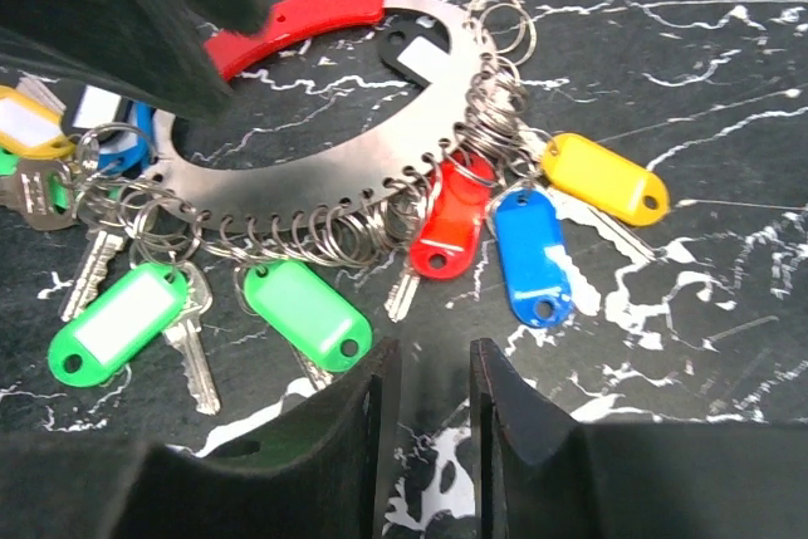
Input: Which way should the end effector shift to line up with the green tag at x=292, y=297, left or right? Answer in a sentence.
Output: In this image, the green tag at x=292, y=297 sits on the gripper's left.
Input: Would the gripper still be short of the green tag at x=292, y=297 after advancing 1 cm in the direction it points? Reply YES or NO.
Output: YES.
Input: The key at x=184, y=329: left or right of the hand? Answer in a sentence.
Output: Compared with the jaws, the key at x=184, y=329 is off to the left.
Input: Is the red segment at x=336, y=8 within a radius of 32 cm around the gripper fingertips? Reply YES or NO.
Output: YES.
